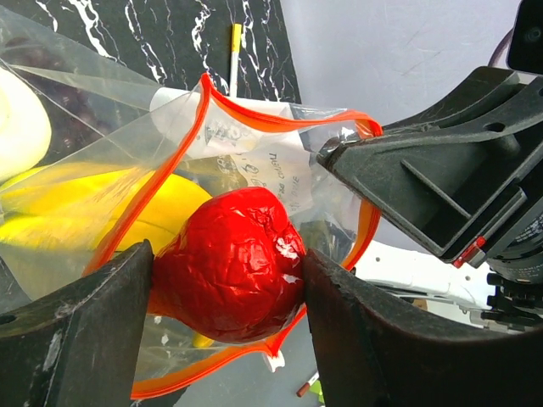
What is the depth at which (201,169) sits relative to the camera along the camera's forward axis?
162mm

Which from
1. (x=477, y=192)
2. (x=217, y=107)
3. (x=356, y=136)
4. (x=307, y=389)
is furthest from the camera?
(x=307, y=389)

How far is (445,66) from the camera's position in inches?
24.04

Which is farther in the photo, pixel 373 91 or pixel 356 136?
pixel 373 91

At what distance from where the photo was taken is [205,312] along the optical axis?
0.121 m

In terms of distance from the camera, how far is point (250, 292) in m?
0.121

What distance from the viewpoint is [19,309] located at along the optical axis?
79 millimetres

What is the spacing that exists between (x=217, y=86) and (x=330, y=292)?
44.7 centimetres

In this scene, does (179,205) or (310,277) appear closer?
(310,277)

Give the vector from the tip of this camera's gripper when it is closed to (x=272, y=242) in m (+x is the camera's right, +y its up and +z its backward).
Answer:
(0.019, 0.006, 0.015)

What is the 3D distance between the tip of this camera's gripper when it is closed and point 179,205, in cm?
3.2

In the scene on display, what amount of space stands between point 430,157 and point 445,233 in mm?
42

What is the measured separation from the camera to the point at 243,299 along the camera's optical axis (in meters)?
0.120

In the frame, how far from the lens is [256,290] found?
0.122 metres

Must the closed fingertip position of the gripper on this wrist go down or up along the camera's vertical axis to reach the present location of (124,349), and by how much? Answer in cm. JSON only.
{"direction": "down", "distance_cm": 2.5}

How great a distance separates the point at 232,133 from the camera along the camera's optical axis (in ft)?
0.508

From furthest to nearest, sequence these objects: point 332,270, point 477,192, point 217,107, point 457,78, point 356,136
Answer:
point 457,78 → point 477,192 → point 356,136 → point 217,107 → point 332,270

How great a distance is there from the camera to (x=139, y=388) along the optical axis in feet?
0.505

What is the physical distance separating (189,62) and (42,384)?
0.451 metres

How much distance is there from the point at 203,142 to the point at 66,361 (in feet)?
0.334

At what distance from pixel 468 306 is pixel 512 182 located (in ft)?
1.239

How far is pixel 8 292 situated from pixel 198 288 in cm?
25.5

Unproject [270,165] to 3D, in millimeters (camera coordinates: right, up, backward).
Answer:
(-1, 17, -167)

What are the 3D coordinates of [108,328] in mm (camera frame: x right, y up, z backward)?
(-44, -34, -95)

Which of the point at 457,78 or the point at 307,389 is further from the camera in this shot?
the point at 307,389

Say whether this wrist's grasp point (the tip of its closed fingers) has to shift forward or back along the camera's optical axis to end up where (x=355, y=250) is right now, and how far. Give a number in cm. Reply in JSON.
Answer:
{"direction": "forward", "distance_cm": 5.9}

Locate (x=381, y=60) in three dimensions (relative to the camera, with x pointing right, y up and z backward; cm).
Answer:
(18.5, 24.4, -64.9)
